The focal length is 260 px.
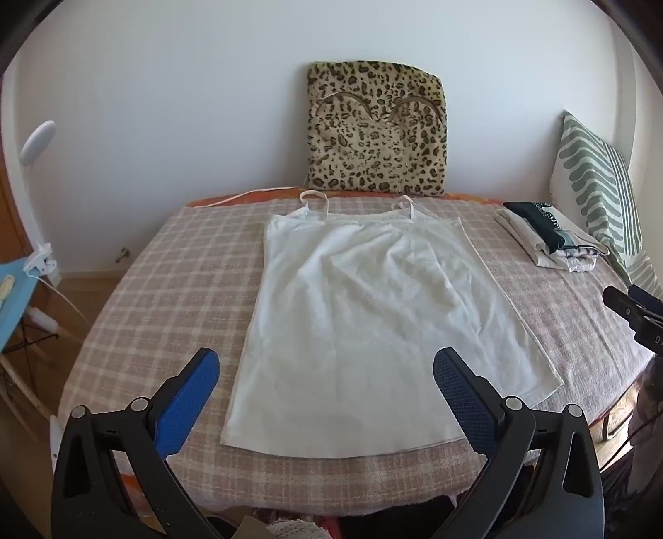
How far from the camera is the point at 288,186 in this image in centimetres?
69.5

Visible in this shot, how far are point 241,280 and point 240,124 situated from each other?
0.489 meters

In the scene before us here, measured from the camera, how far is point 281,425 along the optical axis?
0.199 m

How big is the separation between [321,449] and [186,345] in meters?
0.196

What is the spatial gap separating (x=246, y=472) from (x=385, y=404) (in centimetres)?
14.2

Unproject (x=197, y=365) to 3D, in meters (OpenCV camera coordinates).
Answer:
(-0.050, 0.034, 0.085)

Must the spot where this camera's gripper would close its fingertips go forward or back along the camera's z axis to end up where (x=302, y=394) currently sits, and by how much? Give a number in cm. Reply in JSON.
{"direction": "forward", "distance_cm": 9.4}

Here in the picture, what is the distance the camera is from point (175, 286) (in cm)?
34.9

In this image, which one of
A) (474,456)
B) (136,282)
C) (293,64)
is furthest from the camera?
(293,64)

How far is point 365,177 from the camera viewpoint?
0.595 metres

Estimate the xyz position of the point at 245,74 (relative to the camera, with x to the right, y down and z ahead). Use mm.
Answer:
(-217, -531, 493)

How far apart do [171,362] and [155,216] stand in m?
0.708

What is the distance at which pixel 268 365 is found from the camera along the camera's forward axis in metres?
0.247

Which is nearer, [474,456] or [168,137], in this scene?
[474,456]

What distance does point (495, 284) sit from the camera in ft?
1.111

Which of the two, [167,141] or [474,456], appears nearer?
[474,456]

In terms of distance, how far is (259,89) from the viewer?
1.716 feet

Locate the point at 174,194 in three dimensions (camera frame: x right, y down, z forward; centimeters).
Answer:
(-49.4, -26.5, 68.8)

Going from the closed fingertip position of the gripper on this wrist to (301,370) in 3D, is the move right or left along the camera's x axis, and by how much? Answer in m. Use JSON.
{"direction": "left", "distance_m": 0.027}

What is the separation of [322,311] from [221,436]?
18.1 centimetres

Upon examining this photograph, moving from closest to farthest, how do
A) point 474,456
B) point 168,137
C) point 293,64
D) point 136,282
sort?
point 474,456, point 136,282, point 293,64, point 168,137

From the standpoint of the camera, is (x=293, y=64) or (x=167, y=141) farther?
(x=167, y=141)

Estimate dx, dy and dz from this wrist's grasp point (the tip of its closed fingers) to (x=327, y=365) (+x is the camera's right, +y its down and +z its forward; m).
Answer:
(0.000, 0.055, 0.118)

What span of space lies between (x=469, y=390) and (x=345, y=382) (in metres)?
0.180

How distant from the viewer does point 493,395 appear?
0.062 metres

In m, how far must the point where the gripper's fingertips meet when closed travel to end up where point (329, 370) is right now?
0.127

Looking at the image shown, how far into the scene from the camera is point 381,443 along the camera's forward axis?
0.186 meters
